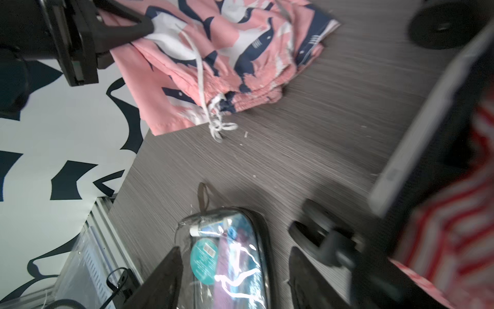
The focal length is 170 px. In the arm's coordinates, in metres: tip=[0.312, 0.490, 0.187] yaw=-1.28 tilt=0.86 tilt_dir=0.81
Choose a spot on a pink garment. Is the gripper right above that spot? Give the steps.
Pink garment: pixel (256, 48)
Going straight down, the gripper lands at: (290, 227)
Gap right in the picture ≈ -0.029 m
Gap up in the picture ≈ 0.236 m
Picture right, in the arm's axes = (cos(yaw), sin(yaw)) = (cos(-1.28), sin(-1.28)) = (0.287, -0.958)
Picture up, in the arm's axes = (-sin(yaw), cos(yaw)) = (0.958, 0.287)
Move = gap right × picture right + gap up × picture up = -0.029 × (0.287, -0.958) + 0.236 × (0.958, 0.287) = (0.218, 0.096) m
New position = tip + move = (0.312, 0.490) + (0.218, 0.096) = (0.530, 0.586) m
Distance to move = √(0.218² + 0.096²) = 0.238 m
Lined up (within 0.02 m)? 0.238 ≥ 0.02, so no
